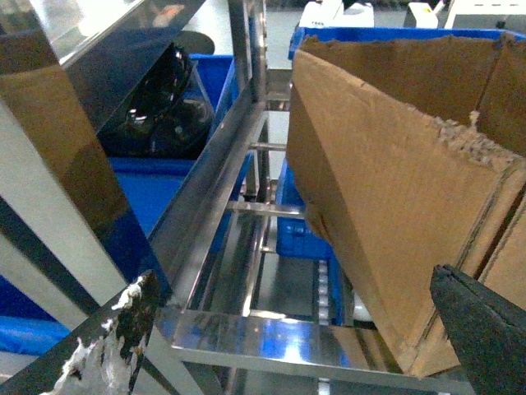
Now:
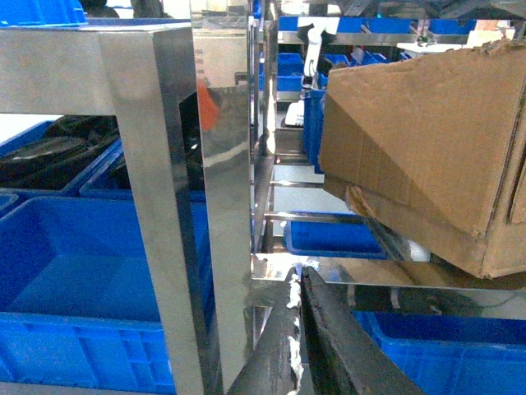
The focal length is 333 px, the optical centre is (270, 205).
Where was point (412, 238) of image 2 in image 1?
[358, 292]
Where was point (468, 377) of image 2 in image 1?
hidden
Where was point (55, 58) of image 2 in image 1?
out of view
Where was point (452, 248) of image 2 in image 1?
[389, 332]
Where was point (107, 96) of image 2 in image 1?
out of view
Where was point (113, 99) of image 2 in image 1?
out of view
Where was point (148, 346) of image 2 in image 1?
hidden
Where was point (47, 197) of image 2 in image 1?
hidden
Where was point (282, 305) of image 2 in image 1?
on the gripper
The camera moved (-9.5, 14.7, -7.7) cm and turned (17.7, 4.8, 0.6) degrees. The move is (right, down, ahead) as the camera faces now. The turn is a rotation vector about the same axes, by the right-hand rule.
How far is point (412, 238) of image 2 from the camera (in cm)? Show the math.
In image 1: (358, 292)
Lens distortion: small
Corrected for the turn = (358, 292) rotated by (-17.7, -4.8, -0.6) degrees = (340, 412)
Parallax in y = 412 − 238 = 174 px
Pixels from centre = 412 − 205 = 207 px
Depth = (focal length × move down − pixels from centre × move ahead) / parallax = (333 × 14.7 − 207 × (-7.7)) / 174 = (4895.1 − (-1593.9)) / 174 = 6489 / 174 = 37.3 cm
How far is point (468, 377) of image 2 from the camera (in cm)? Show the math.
In image 1: hidden, so can't triangulate
Estimated depth ≈ 57.4 cm
